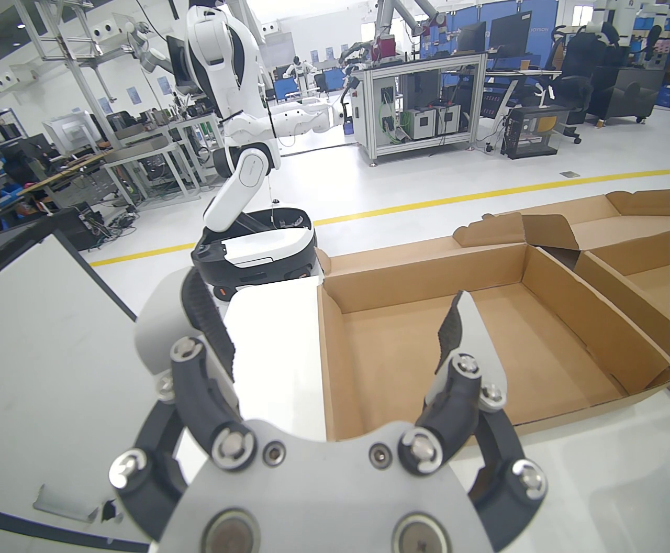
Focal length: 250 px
- Which one's nearer, the spot at <370, 63> or the spot at <538, 516>?
= spot at <538, 516>
- what depth is the spot at <482, 69> at
Measure in m. Digits only.
= 2.40
- What's the as-the-crow-flies distance from the spot at <538, 516> to the spot at <370, 63>? Measure in m. Digits only.
= 3.43
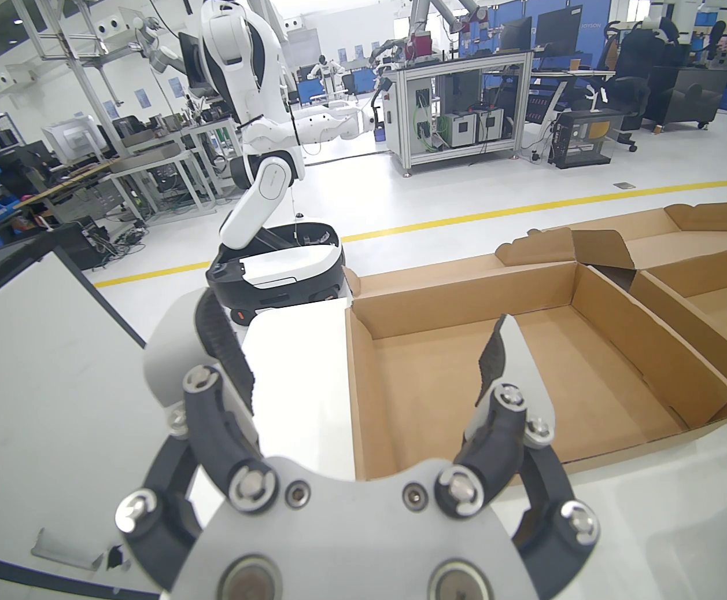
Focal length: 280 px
- Which one's nearer, the spot at <521, 165> or the spot at <312, 419>?
= spot at <312, 419>
- what depth is the spot at <81, 365> at
Measure in m. Digits only.
= 0.37
- What's the as-the-crow-flies distance from the spot at <81, 365> to the spot at <596, 95>? Measure in m. Digits only.
= 4.40
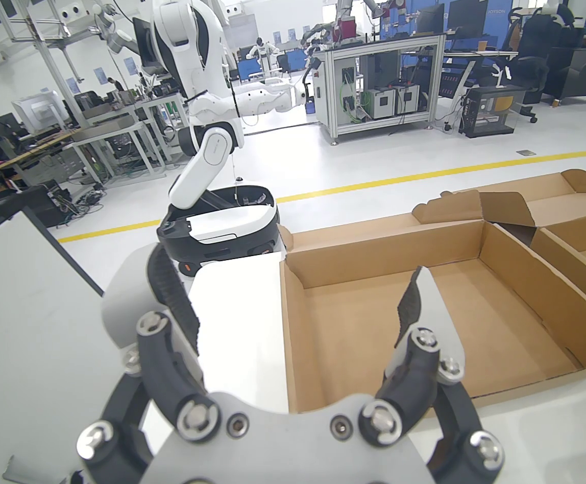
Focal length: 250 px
- Which one's nearer, the spot at <383, 47> or the spot at <108, 192>?
= spot at <383, 47>
- what depth is the spot at <420, 41> at
Measure in m. Digits only.
= 2.53
- What's the as-the-crow-flies distance from the spot at <71, 111> to the spot at <472, 145>? Measure in m. Digits only.
= 4.99
